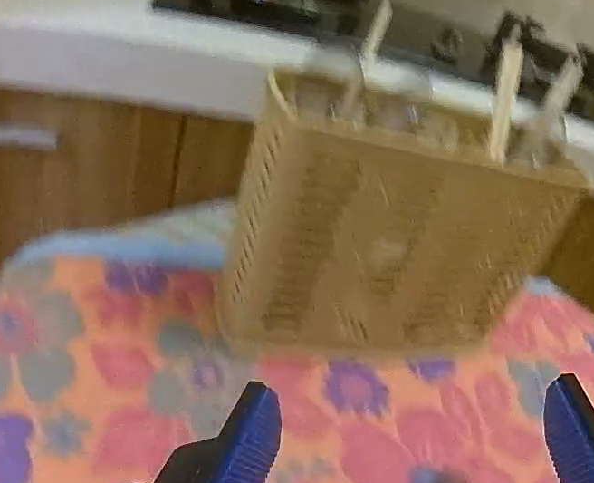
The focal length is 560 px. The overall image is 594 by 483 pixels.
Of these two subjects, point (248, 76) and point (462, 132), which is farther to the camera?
point (248, 76)

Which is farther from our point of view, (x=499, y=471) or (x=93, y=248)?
(x=93, y=248)

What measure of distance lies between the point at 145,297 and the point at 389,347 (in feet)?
0.496

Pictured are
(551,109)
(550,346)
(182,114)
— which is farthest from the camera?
(182,114)

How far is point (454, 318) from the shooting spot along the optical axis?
0.332 meters

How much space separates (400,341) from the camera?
33.1 centimetres

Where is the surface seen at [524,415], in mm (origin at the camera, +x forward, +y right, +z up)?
(321, 142, -112)

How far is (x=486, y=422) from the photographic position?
0.310 metres

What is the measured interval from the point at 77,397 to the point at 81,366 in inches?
0.80

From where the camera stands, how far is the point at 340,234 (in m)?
0.272

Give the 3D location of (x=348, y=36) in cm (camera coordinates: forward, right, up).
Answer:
(53.9, 4.6, 20.8)

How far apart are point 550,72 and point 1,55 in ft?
2.261

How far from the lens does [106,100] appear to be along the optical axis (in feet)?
1.353

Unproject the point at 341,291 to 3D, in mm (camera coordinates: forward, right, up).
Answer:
(296, 24, -27)

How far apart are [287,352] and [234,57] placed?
22.0cm

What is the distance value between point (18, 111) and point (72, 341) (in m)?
0.224

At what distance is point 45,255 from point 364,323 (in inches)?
7.94

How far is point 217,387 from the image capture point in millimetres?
287

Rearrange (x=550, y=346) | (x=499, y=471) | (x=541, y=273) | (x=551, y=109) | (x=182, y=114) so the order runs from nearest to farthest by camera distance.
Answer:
(x=499, y=471) → (x=551, y=109) → (x=550, y=346) → (x=182, y=114) → (x=541, y=273)

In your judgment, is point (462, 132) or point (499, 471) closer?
point (499, 471)

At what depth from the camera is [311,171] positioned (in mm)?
247

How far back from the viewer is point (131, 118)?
427 millimetres

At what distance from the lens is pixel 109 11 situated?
425 mm
